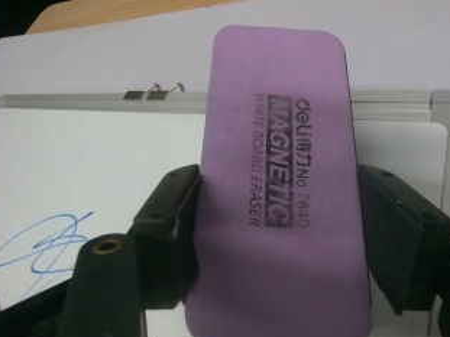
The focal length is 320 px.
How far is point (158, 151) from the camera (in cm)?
20.9
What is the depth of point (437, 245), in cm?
6.6
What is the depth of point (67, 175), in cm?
23.7
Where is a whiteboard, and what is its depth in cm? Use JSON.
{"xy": [51, 182], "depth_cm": 24.1}
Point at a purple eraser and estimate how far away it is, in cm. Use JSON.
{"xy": [278, 294], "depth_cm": 8.0}
